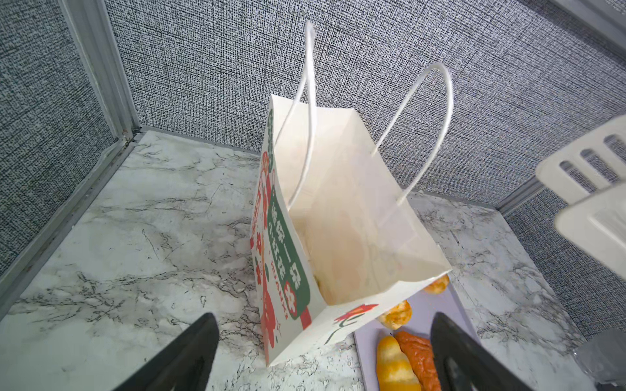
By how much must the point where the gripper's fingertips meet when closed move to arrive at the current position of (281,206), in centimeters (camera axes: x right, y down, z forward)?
(-2.8, -4.5, 6.6)

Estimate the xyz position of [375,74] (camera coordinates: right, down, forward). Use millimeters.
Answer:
(124, -260, 485)

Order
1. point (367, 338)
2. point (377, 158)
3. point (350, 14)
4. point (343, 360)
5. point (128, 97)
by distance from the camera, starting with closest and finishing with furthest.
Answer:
1. point (377, 158)
2. point (343, 360)
3. point (367, 338)
4. point (350, 14)
5. point (128, 97)

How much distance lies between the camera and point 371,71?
47.8 cm

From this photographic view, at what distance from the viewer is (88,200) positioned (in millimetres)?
369

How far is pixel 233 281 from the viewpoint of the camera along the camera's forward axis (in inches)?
14.00

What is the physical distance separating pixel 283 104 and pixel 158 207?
312mm

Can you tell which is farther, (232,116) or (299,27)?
(232,116)

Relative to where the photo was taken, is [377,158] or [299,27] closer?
[377,158]

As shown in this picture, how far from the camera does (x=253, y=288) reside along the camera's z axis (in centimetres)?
35.9

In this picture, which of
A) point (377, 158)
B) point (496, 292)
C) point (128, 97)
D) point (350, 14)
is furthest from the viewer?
point (496, 292)

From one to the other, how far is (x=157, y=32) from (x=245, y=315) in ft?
1.617

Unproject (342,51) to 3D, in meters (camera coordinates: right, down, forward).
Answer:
(0.045, -0.284, 0.447)

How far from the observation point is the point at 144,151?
449mm

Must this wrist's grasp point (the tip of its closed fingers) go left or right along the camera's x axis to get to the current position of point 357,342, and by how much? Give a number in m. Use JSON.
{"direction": "right", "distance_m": 0.060}

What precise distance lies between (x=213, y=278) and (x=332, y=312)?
0.924ft

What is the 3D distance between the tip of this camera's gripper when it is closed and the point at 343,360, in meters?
0.310

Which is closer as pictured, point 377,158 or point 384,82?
point 377,158

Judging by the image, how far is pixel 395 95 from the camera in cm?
52.1

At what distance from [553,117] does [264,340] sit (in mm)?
844

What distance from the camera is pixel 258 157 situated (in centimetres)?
54.8

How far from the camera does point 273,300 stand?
224mm

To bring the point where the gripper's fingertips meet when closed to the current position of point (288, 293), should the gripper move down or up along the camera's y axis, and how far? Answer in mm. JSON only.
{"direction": "down", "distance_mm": 20}

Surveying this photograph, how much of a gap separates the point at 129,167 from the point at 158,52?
0.215 m

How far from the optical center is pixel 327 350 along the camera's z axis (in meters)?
0.341

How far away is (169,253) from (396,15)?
0.564 meters

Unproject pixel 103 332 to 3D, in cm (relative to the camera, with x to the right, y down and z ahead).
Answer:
(-27.1, 15.6, 27.2)
